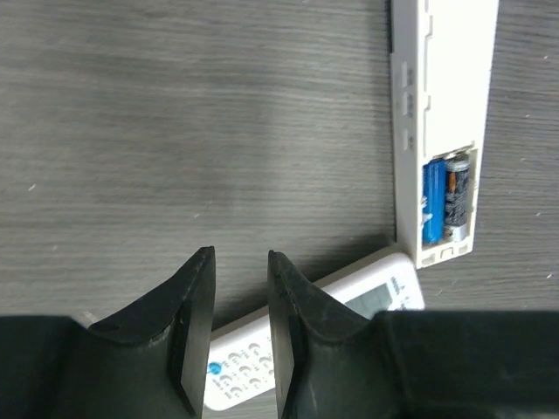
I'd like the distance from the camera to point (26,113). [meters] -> I'd say 0.13 meters.
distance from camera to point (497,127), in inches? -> Close to 7 inches.
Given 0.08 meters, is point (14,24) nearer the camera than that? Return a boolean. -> false
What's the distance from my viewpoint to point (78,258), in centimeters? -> Roughly 16 centimeters from the viewpoint.
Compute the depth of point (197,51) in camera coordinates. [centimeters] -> Approximately 14 centimeters.
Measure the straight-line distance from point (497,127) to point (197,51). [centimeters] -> 14 centimeters or so.
